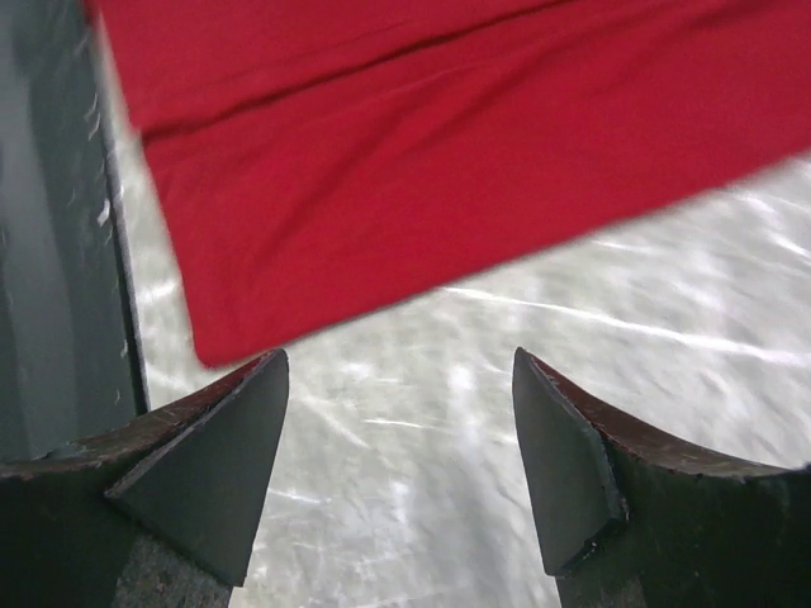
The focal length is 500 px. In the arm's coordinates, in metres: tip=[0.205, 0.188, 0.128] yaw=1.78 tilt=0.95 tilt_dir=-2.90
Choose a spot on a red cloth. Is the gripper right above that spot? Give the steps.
Red cloth: at (352, 155)
Spot straight below the gripper: (419, 351)
Gap right in the picture ≈ -0.035 m
Gap up in the picture ≈ 0.108 m
Picture right, in the arm's axes = (cos(yaw), sin(yaw)) = (cos(1.78), sin(1.78)) = (-0.208, 0.978)
Picture up, in the arm's axes = (-sin(yaw), cos(yaw)) = (-0.978, -0.208)
Move = gap right × picture right + gap up × picture up = -0.035 × (-0.208, 0.978) + 0.108 × (-0.978, -0.208) = (-0.098, -0.057) m
Goal = tip + move = (0.205, 0.188) + (-0.098, -0.057) = (0.107, 0.131) m
Length of the move = √((-0.098)² + (-0.057)²) = 0.113 m
Lined up (within 0.02 m)? 0.113 ≥ 0.02, so no
